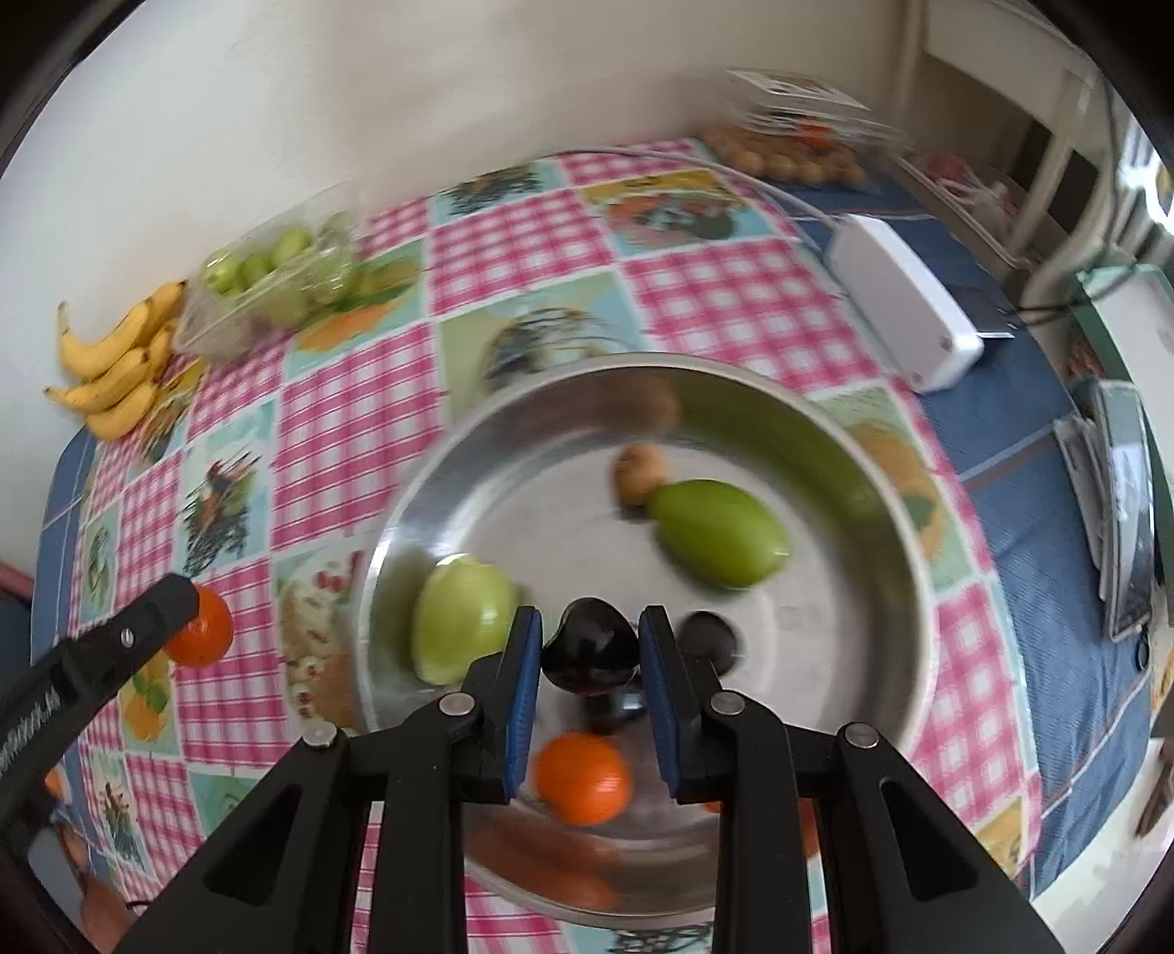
The small brown fruit — how wide is it in reality, in inches? Reply in plain English.
Answer: For the small brown fruit, the width is 0.9 inches.
Say which is more distant from the camera: the white box or the dark plum. Reply in plain English.
Answer: Between the white box and the dark plum, the greater distance from the camera belongs to the white box.
Can you measure the small brown fruit seen at (640,470) to the white box seen at (907,316), in inches? Reply in plain English.
Answer: The distance of the small brown fruit from the white box is about 7.2 inches.
